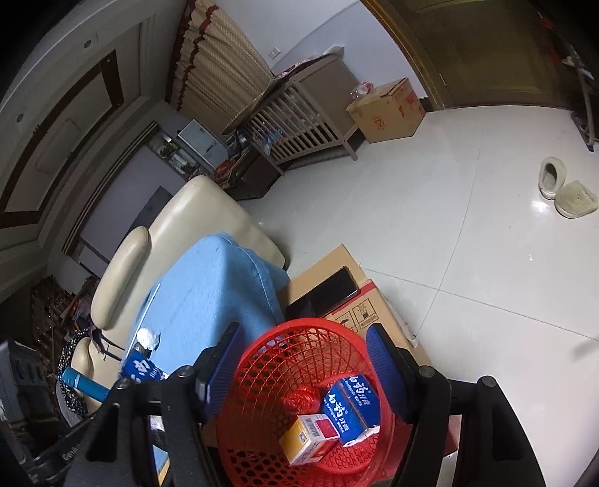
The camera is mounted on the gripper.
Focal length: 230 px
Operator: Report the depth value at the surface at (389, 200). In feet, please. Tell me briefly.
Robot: Around 3.8 ft.
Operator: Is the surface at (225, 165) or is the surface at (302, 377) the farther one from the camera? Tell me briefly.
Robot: The surface at (225, 165).
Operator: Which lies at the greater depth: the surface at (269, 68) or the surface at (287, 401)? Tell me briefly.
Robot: The surface at (269, 68).
